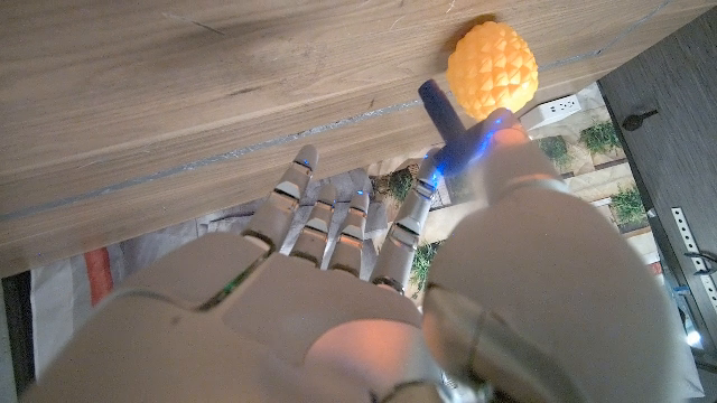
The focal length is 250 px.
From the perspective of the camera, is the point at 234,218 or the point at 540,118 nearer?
the point at 234,218

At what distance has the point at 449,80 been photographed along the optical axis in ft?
1.038

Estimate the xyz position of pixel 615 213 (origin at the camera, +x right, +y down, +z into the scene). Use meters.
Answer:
(0.775, 0.008, 0.769)

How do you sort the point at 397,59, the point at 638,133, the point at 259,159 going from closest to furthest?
the point at 397,59 < the point at 259,159 < the point at 638,133

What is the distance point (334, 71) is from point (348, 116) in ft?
0.366

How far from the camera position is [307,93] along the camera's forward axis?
29.6cm

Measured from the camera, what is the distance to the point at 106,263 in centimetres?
54.8

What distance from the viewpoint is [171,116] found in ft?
0.839

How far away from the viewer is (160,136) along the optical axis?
0.275 m

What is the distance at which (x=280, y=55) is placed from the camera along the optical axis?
23.1 centimetres

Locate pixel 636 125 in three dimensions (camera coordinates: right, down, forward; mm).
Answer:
(1660, -473, 1520)

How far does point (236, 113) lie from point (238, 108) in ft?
0.034

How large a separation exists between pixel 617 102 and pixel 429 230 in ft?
5.952

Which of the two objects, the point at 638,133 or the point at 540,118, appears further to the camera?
the point at 638,133

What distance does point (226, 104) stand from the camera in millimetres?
266

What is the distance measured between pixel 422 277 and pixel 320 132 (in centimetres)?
42.9

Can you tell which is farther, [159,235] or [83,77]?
[159,235]

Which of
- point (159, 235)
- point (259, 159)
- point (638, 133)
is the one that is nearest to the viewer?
point (259, 159)

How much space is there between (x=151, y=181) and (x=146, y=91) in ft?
0.636

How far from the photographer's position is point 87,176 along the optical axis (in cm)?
29.7

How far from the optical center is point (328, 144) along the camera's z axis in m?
0.458

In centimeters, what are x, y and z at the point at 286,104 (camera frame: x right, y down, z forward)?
(-9.2, -11.8, 30.2)

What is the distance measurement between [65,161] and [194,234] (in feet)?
1.127
